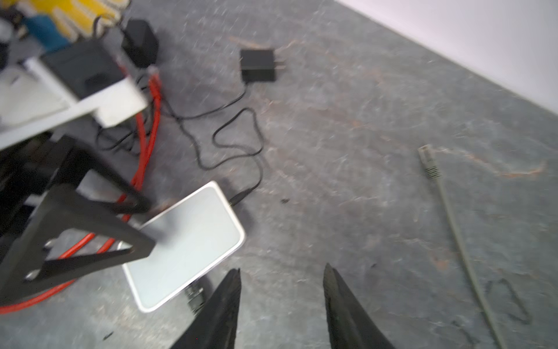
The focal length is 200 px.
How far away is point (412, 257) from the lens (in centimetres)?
21.8

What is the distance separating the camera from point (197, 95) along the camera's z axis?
0.896 ft

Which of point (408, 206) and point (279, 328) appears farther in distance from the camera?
point (408, 206)

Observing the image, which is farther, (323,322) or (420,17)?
(420,17)

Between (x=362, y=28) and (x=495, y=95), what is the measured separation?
0.235 meters

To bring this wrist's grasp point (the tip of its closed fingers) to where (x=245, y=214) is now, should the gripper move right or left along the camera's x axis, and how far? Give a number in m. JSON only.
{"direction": "left", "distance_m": 0.040}

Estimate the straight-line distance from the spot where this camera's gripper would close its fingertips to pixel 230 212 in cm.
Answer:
11.9

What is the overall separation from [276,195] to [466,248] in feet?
0.740

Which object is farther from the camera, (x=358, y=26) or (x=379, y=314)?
(x=358, y=26)

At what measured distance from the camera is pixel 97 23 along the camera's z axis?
27.3 cm

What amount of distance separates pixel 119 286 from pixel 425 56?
1.676 ft

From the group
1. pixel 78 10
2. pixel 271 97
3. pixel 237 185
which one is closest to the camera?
pixel 237 185

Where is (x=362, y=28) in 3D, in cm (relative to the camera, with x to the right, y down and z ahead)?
(14.2, -22.9, 34.3)

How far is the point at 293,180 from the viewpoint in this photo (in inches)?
9.43

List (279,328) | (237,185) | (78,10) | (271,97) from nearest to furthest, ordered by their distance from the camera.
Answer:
(279,328) < (237,185) < (271,97) < (78,10)

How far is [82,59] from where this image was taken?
116 millimetres

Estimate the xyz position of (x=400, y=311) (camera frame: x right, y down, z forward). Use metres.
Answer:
(0.121, 0.137, 0.199)

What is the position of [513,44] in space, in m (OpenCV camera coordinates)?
(0.352, -0.176, 0.296)

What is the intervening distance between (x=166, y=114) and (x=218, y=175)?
111mm

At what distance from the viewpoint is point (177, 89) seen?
275 millimetres

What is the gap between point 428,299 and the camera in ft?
0.672

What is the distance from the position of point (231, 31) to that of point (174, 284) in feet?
1.111

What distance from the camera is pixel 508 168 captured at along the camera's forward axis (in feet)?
0.869

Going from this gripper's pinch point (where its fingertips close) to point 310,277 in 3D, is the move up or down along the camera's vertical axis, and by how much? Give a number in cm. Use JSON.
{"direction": "down", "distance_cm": 5.6}

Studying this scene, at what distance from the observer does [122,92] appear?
0.131m

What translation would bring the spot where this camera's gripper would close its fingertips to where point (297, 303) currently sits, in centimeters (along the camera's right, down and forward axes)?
(1.7, 7.7, 10.2)

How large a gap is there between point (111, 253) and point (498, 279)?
38.0 cm
